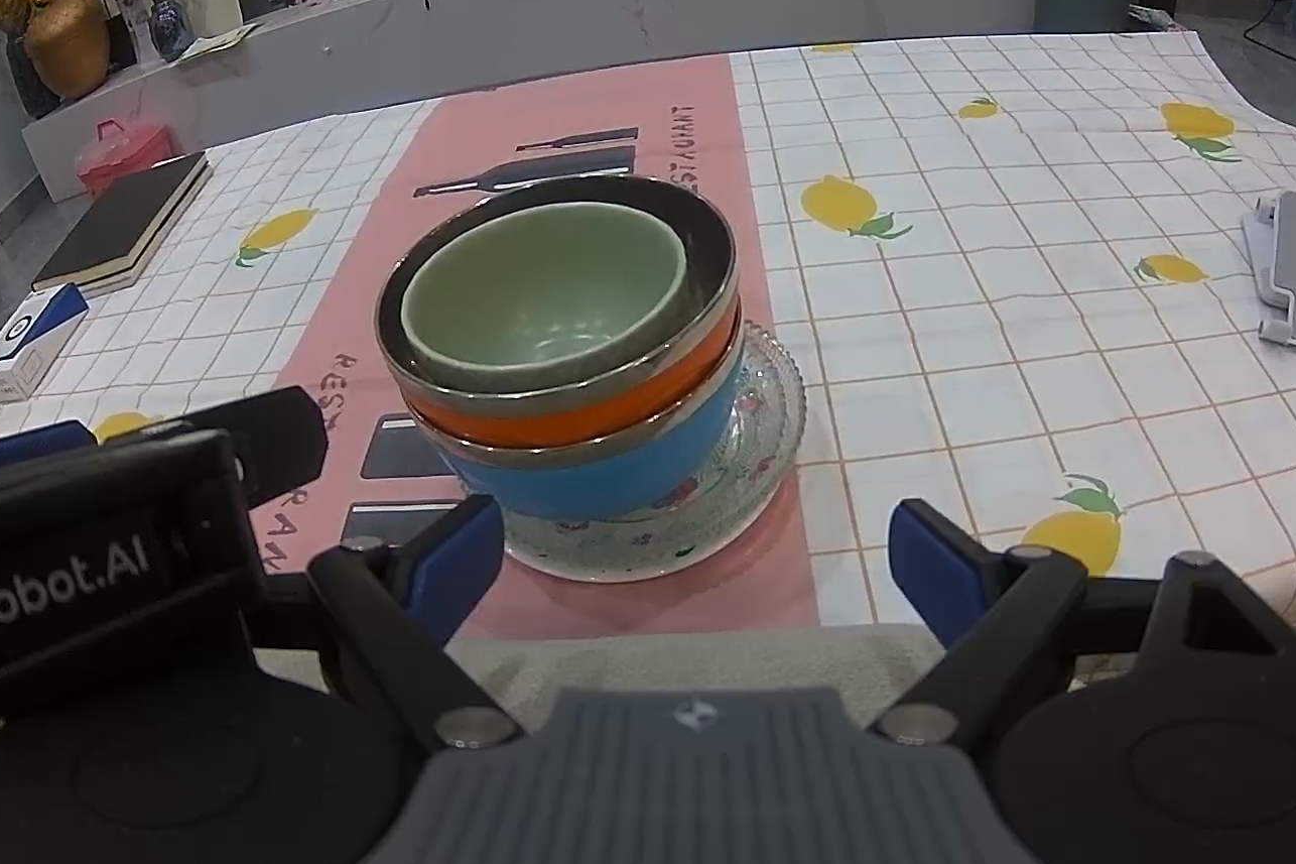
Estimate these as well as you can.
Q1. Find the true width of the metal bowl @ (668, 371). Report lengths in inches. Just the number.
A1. 4.5

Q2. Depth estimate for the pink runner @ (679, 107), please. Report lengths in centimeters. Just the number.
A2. 60.9

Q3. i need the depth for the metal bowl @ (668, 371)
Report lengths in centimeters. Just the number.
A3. 22.0

